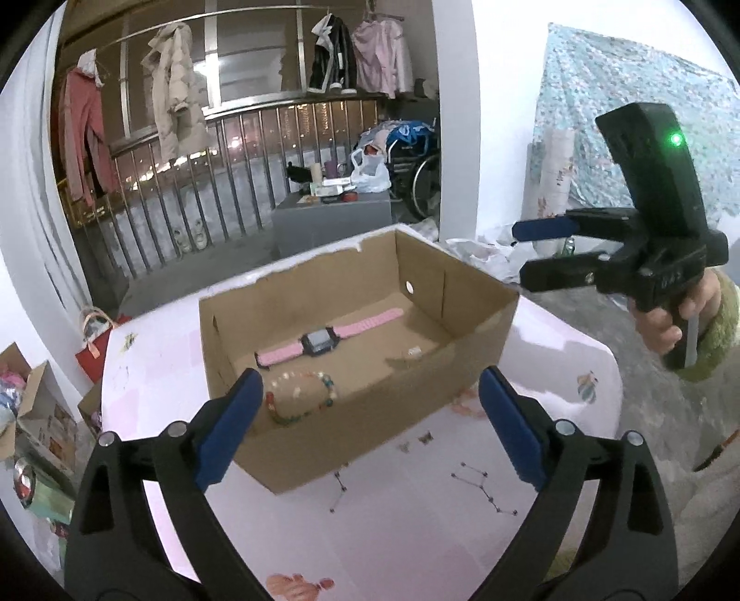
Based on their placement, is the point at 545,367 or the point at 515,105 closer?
the point at 545,367

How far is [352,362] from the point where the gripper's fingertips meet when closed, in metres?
0.23

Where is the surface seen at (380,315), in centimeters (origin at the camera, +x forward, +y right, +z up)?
(41.7, 1.4, -3.0)

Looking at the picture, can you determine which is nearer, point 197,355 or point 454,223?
point 197,355

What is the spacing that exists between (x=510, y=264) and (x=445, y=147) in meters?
0.69

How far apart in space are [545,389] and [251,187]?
7.425ft

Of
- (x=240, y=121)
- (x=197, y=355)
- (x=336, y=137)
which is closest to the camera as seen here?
(x=197, y=355)

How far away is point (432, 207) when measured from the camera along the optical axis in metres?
1.80

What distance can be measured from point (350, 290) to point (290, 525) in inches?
12.45

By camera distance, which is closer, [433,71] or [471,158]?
[471,158]

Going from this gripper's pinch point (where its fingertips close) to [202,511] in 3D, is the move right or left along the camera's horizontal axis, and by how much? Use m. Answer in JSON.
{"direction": "left", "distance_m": 0.036}

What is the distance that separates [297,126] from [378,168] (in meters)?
1.14

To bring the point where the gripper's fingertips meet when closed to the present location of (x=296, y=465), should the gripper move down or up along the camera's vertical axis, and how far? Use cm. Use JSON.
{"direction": "down", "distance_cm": 10.2}

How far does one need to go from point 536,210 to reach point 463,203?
0.48 meters

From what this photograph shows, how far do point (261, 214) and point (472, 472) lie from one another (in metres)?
2.31

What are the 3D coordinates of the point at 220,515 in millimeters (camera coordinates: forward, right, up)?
(183, -146, -213)

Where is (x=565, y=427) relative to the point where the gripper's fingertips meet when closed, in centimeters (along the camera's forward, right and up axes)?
(-6.3, 6.2, -0.7)

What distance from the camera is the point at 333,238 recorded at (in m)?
1.27

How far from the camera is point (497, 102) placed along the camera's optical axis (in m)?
1.06

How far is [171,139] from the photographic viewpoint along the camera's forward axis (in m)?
1.07

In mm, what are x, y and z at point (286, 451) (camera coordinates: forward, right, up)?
(176, -61, -113)

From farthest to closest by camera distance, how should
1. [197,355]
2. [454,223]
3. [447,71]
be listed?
[454,223] → [447,71] → [197,355]

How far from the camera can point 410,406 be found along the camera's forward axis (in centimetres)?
23.5

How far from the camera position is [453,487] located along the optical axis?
0.21 metres

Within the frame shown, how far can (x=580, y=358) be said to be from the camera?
31.5 cm

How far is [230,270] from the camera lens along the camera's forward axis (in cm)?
164.5

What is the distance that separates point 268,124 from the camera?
1.79m
